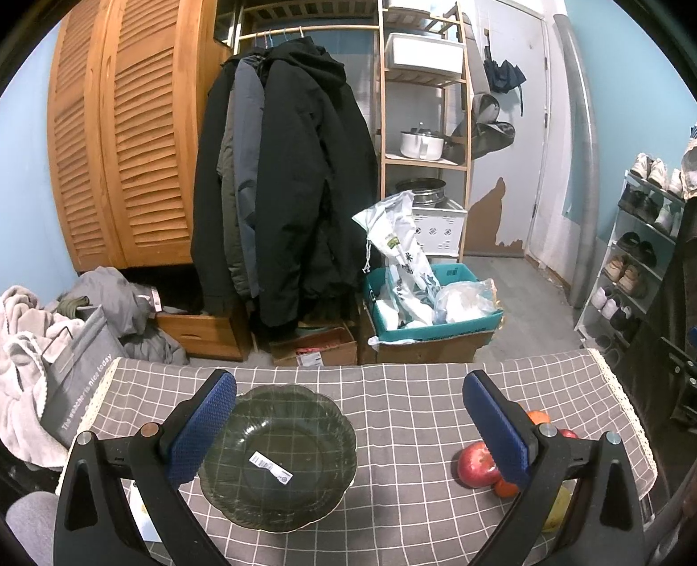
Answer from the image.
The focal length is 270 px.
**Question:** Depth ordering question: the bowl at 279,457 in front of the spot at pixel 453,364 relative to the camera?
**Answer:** Yes.

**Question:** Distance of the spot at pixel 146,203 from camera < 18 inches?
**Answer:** No.

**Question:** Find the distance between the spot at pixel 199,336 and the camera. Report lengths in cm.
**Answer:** Approximately 88.3 centimetres.

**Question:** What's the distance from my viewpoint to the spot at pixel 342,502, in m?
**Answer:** Approximately 0.283 metres.

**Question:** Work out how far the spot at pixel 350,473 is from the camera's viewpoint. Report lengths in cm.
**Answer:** Approximately 31.1 centimetres.

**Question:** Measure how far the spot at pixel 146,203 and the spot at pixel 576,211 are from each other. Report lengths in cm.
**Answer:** Approximately 220.8 centimetres.

